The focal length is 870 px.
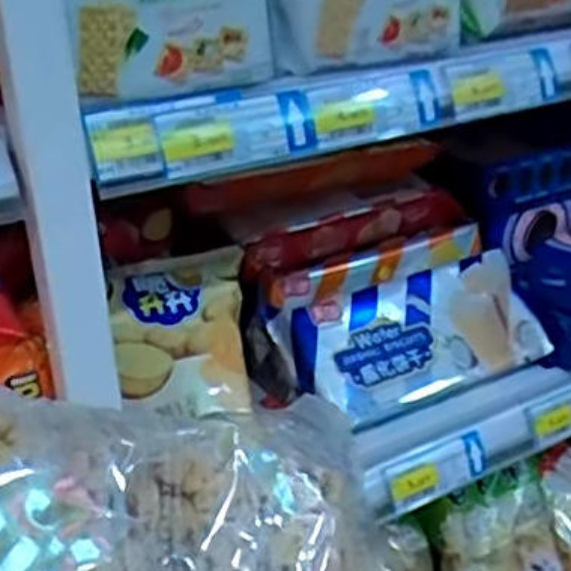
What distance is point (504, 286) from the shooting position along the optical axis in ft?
2.497

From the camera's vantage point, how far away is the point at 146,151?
0.469 meters

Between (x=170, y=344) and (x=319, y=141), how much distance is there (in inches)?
7.23

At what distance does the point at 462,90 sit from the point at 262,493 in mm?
415

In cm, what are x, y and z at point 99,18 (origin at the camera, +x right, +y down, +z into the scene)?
(-9.6, -13.7, 45.0)

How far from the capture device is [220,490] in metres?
0.211

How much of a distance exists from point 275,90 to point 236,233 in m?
0.246

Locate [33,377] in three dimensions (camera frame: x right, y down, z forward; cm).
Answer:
(-14.7, 5.4, 51.1)

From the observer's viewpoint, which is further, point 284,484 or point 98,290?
point 98,290

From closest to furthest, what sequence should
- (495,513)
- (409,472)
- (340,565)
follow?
(340,565) < (409,472) < (495,513)

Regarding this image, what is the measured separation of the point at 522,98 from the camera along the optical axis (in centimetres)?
58.9

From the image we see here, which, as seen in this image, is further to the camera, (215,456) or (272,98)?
(272,98)

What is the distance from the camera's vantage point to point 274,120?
50.2 cm

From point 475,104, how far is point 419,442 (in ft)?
0.888

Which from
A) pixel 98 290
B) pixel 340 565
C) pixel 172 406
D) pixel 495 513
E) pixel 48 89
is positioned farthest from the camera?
pixel 495 513

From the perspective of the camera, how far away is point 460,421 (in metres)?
0.713

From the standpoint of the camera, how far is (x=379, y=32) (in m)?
0.532

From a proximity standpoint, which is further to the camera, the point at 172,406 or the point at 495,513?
the point at 495,513

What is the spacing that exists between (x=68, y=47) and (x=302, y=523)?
29.9 cm

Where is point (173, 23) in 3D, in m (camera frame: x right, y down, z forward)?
(-0.060, -0.141, 0.468)

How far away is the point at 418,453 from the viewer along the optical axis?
2.254 feet

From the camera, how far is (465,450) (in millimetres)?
706

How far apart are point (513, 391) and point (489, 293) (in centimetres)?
8.6
